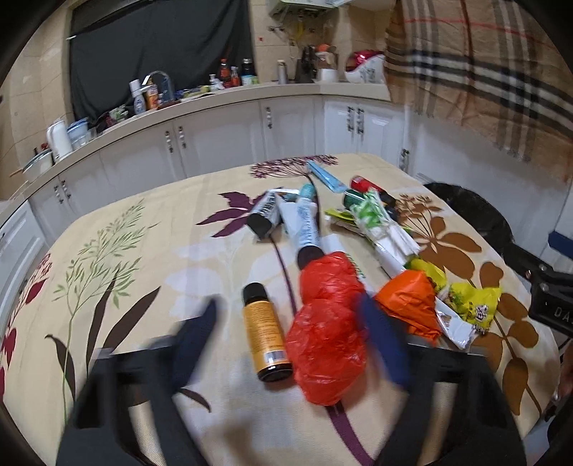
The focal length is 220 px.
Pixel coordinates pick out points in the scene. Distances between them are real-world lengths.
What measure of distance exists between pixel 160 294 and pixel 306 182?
10.11 inches

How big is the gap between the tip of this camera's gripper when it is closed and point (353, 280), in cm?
4.1

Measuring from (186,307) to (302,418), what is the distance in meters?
0.128

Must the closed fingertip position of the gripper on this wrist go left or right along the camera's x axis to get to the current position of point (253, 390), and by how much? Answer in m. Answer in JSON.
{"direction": "left", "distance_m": 0.023}

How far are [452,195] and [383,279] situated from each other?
49.6 centimetres

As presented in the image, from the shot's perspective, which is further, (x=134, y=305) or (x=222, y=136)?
(x=222, y=136)

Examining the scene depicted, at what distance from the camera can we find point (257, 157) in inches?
43.82

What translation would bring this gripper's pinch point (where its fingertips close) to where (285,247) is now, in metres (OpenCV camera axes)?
(-0.004, -0.027, 0.088)

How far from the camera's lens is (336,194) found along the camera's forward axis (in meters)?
0.296

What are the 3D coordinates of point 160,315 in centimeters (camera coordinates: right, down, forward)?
(-11.2, 6.5, 15.9)

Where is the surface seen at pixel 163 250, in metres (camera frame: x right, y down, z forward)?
(-0.148, 0.012, 0.228)

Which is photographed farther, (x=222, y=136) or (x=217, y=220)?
(x=222, y=136)

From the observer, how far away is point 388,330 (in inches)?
3.18

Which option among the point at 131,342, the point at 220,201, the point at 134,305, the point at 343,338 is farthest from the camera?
the point at 220,201

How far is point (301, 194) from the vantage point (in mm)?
275

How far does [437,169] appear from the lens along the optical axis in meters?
0.551

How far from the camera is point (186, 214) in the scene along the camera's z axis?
28.7 cm

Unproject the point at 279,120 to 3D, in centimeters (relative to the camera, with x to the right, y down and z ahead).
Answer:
(-5.1, -62.5, 102.6)

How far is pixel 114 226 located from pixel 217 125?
83.8 cm

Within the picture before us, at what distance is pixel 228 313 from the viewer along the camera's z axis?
163 millimetres

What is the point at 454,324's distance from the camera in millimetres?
114

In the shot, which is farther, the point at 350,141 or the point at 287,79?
the point at 287,79

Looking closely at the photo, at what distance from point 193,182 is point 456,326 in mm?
435

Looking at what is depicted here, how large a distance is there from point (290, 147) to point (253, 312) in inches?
45.23

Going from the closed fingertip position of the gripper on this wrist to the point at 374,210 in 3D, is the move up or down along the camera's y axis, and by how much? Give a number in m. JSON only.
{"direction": "up", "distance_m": 0.062}

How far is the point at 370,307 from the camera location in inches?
3.93

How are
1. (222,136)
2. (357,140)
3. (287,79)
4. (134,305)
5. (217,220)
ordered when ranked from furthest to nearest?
1. (287,79)
2. (222,136)
3. (357,140)
4. (217,220)
5. (134,305)
